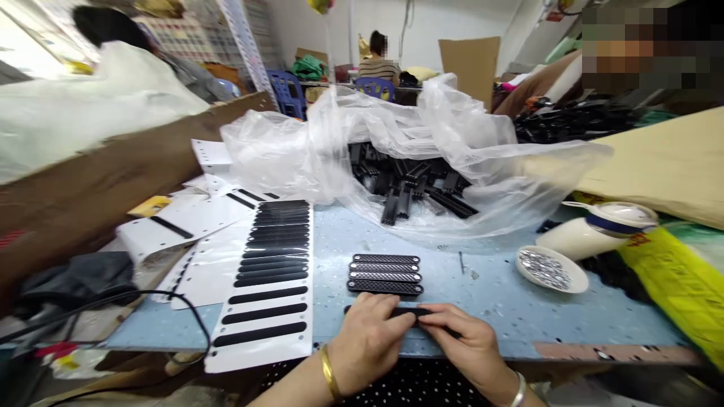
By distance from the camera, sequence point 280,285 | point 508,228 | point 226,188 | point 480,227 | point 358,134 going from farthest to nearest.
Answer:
point 358,134, point 226,188, point 480,227, point 508,228, point 280,285

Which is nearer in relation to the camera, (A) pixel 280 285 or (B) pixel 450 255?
(A) pixel 280 285

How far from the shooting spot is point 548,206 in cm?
36.4

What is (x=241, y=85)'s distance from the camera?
2.23 m

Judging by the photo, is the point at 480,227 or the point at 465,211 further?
the point at 465,211

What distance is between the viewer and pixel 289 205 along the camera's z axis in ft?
1.85

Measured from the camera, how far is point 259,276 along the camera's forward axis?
34.7cm

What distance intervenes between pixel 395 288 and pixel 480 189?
1.241 feet

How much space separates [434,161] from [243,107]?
0.86 meters

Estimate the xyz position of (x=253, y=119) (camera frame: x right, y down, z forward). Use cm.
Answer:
(-37.3, -35.0, 57.3)

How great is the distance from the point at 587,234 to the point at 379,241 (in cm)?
42.9

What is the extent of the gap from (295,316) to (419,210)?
1.330 ft

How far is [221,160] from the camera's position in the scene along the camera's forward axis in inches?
20.90

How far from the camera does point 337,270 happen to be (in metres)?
0.37

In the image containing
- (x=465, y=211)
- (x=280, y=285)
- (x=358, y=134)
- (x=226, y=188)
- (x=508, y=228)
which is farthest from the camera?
(x=358, y=134)

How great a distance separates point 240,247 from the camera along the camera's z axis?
38.9cm

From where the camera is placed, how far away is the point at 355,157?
24.29 inches

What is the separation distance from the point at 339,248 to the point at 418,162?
0.47m

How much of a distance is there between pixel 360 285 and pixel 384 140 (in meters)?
0.48

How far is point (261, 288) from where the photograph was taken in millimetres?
332

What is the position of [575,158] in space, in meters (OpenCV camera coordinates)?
(0.357, -0.100, 0.305)

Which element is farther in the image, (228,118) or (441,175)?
(228,118)

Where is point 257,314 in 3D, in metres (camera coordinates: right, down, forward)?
(-0.189, 0.253, 0.301)
